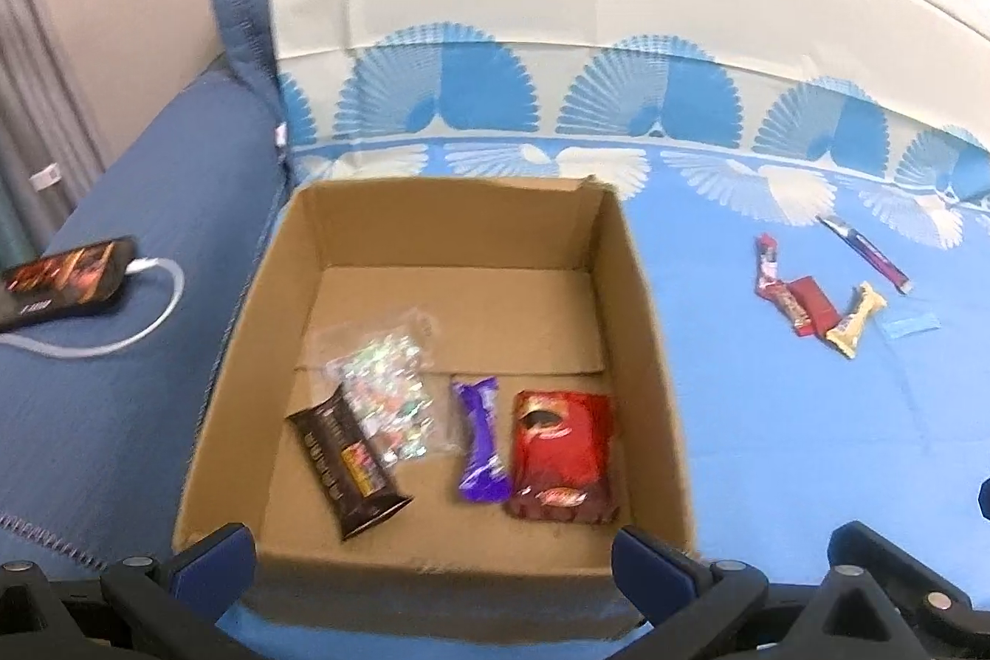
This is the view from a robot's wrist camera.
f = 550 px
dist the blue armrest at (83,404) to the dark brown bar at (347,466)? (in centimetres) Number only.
19.1
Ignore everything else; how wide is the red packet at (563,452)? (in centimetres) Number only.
7.3
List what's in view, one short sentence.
An open box with a brown packet, a clear bag of shiny pieces, a purple wrapper and a red packet, plus small wrapped items on a blue cover, a device with a white cable, and gripper fingers.
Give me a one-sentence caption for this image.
A robot gripper's view of an open box holding a few wrapped items, with more small packets lying on a blue patterned cover.
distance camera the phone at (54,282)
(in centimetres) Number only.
34.8
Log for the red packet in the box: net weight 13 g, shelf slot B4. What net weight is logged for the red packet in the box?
13 g
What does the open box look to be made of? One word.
Cardboard
